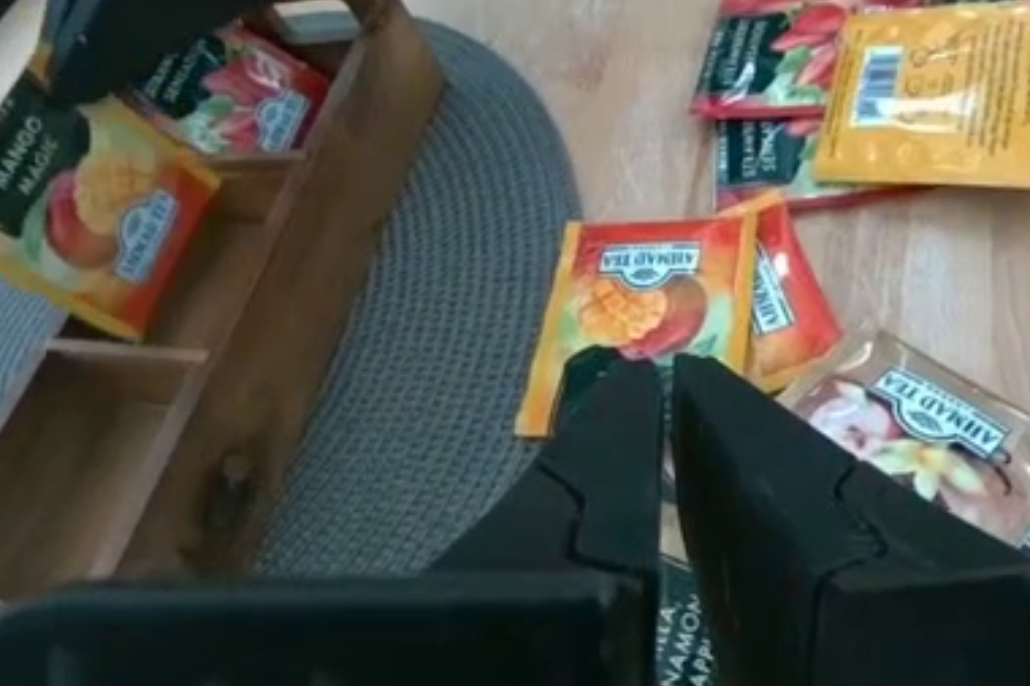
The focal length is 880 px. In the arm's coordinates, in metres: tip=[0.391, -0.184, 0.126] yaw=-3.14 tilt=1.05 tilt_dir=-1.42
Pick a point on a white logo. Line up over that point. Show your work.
White logo: at (936, 418)
Spot straight below the gripper: (756, 643)
Offset right in the picture ≈ 0.052 m
Offset up in the picture ≈ 0.048 m
Picture right, in the arm's axes = (cos(yaw), sin(yaw)) = (cos(-3.14), sin(-3.14)) = (-1.000, -0.002)
Picture up, in the arm's axes = (-sin(yaw), cos(yaw)) = (0.002, -1.000)
Move = offset right × picture right + offset up × picture up = 0.052 × (-1.000, -0.002) + 0.048 × (0.002, -1.000) = (-0.052, -0.048) m
New position = tip + move = (0.391, -0.184) + (-0.052, -0.048) = (0.339, -0.232) m
Distance to move = √((-0.052)² + (-0.048)²) = 0.071 m
Lined up to begin with (within 0.02 m)? 0.071 ≥ 0.02, so no
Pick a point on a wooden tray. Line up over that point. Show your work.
Wooden tray: at (39, 505)
Spot straight below the gripper: (756, 643)
Offset right in the picture ≈ -0.218 m
Offset up in the picture ≈ 0.050 m
Picture right, in the arm's axes = (cos(yaw), sin(yaw)) = (cos(-3.14), sin(-3.14)) = (-1.000, -0.002)
Picture up, in the arm's axes = (-sin(yaw), cos(yaw)) = (0.002, -1.000)
Move = offset right × picture right + offset up × picture up = -0.218 × (-1.000, -0.002) + 0.050 × (0.002, -1.000) = (0.218, -0.050) m
New position = tip + move = (0.391, -0.184) + (0.218, -0.050) = (0.609, -0.234) m
Distance to move = √(0.218² + (-0.050)²) = 0.224 m
Lined up to begin with (within 0.02 m)? 0.224 ≥ 0.02, so no
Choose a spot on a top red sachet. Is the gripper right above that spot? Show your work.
Top red sachet: at (768, 71)
Spot straight below the gripper: (756, 643)
Offset right in the picture ≈ 0.028 m
Offset up in the picture ≈ 0.184 m
Picture right, in the arm's axes = (cos(yaw), sin(yaw)) = (cos(-3.14), sin(-3.14)) = (-1.000, -0.002)
Picture up, in the arm's axes = (-sin(yaw), cos(yaw)) = (0.002, -1.000)
Move = offset right × picture right + offset up × picture up = 0.028 × (-1.000, -0.002) + 0.184 × (0.002, -1.000) = (-0.028, -0.184) m
New position = tip + move = (0.391, -0.184) + (-0.028, -0.184) = (0.363, -0.368) m
Distance to move = √((-0.028)² + (-0.184)²) = 0.186 m
Lined up (within 0.02 m)? 0.186 ≥ 0.02, so no
